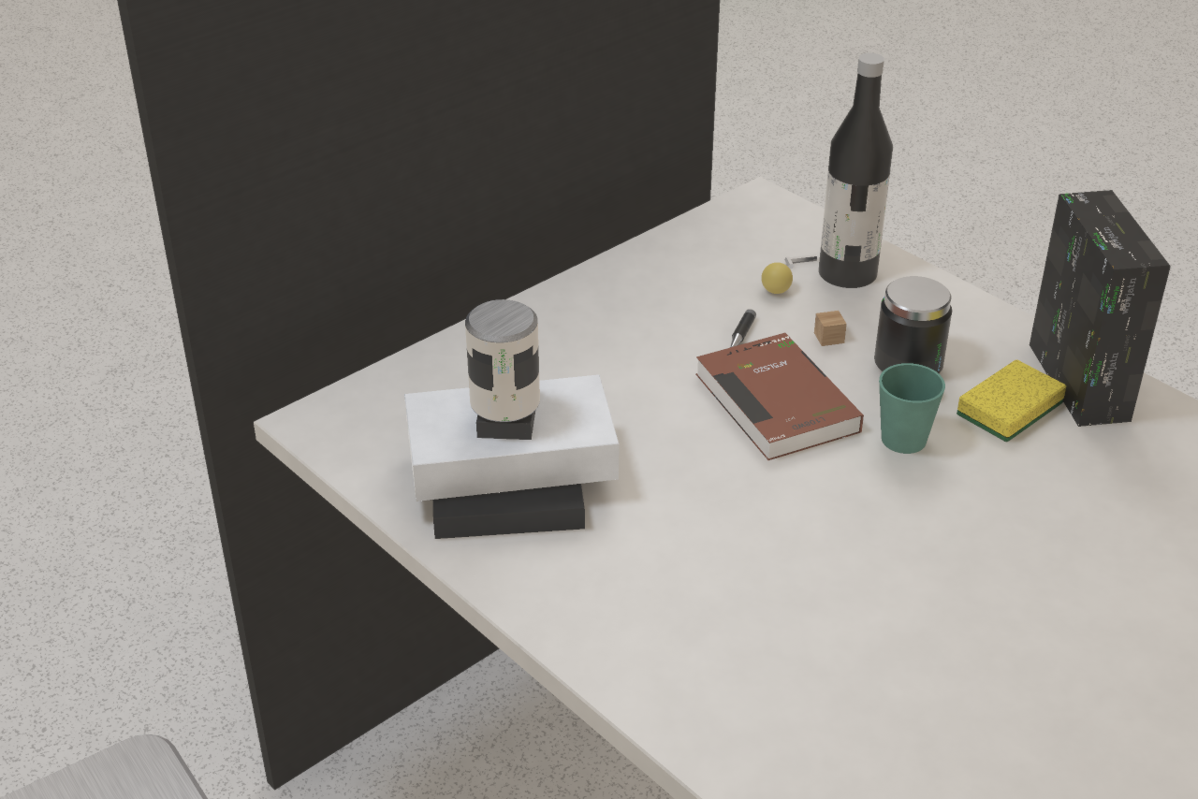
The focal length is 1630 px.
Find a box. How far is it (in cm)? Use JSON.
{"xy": [1098, 306], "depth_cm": 177.3}
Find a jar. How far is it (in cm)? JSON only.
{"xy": [913, 324], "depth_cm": 187.0}
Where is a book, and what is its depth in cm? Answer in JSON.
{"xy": [779, 396], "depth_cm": 186.0}
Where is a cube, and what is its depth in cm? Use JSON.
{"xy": [830, 327], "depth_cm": 196.7}
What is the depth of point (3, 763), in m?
2.414
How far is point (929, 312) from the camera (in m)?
1.861
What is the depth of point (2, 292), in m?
3.409
